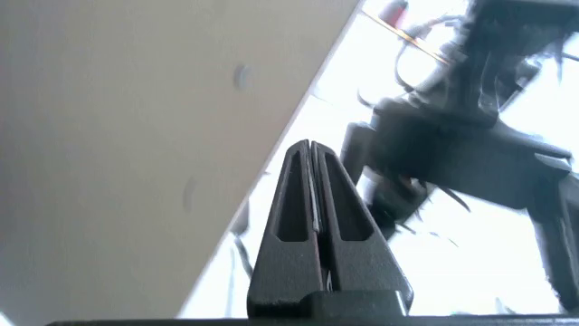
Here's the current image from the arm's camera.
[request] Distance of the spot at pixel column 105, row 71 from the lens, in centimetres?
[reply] about 33.3cm
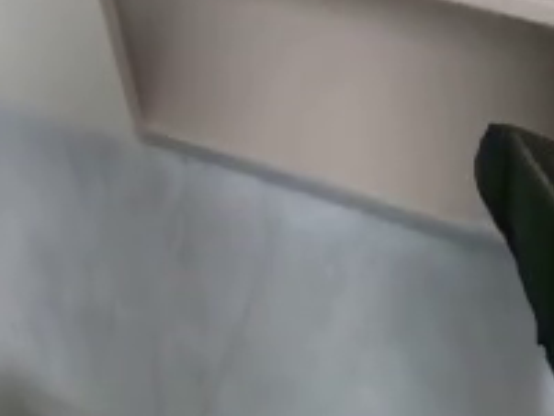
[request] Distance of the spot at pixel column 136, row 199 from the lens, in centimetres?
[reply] about 85.6cm
